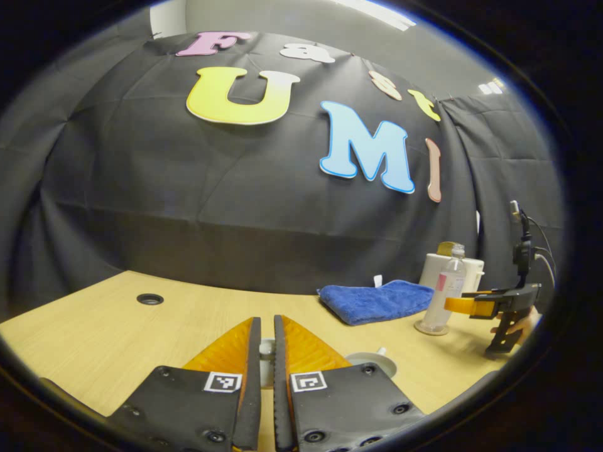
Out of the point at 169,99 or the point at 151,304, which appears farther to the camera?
the point at 169,99

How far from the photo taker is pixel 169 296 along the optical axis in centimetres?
33.2

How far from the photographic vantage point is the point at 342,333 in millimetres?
330

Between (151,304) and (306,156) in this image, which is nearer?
(151,304)

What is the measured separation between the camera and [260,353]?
0.086 m

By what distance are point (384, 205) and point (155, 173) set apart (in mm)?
693

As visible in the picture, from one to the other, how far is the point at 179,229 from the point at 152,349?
0.352 meters

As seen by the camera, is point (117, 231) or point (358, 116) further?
point (358, 116)

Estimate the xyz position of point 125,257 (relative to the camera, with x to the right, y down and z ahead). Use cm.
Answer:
(-46.9, 9.5, 38.3)

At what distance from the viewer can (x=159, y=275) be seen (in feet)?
1.378

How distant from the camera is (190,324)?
0.252 m

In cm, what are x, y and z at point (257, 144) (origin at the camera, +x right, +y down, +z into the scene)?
(-11.3, -25.6, 50.1)

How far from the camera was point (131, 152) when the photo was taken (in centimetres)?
36.9

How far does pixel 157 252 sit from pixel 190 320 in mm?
264

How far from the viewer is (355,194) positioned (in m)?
0.591

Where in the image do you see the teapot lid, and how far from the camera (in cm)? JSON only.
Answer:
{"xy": [266, 351], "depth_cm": 8.9}

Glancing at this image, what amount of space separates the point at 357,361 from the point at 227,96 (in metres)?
0.762

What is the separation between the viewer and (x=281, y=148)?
1.718 ft
